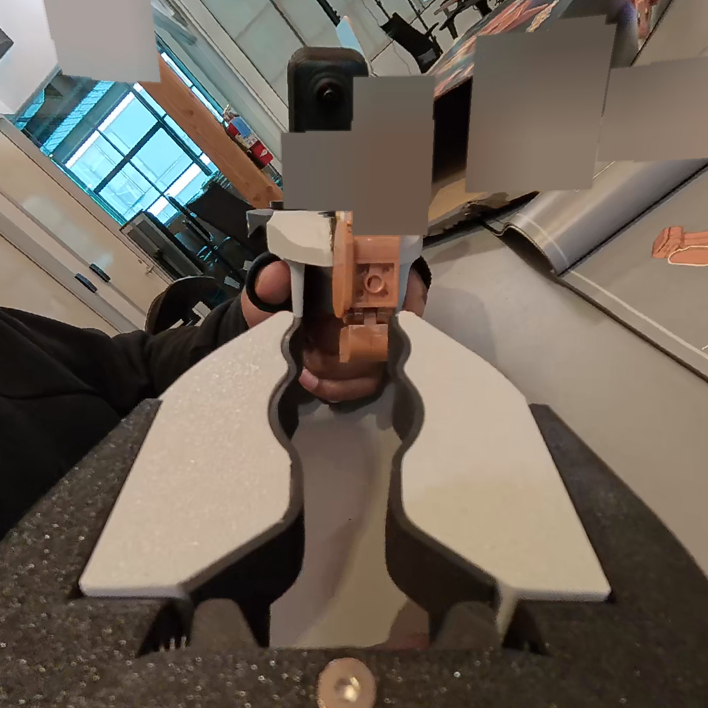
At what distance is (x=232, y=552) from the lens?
0.218 feet

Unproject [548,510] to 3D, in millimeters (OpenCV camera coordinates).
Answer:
(29, 24, 74)

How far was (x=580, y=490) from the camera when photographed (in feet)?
0.255

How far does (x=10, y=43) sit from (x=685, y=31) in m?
4.837

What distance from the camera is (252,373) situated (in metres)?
0.101

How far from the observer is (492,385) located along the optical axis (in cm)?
10.0

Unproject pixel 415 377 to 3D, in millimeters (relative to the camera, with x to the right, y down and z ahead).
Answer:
(12, 5, 102)

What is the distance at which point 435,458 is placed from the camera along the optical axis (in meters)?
0.083

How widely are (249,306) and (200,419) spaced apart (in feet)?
0.730

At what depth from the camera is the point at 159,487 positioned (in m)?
0.075

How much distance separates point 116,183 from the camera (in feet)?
15.854

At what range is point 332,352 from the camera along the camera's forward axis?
10.55 inches

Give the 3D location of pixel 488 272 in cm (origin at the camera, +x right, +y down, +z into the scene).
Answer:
(8.7, -5.3, 32.2)

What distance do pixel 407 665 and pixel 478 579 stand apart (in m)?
0.017

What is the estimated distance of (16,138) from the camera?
3721mm
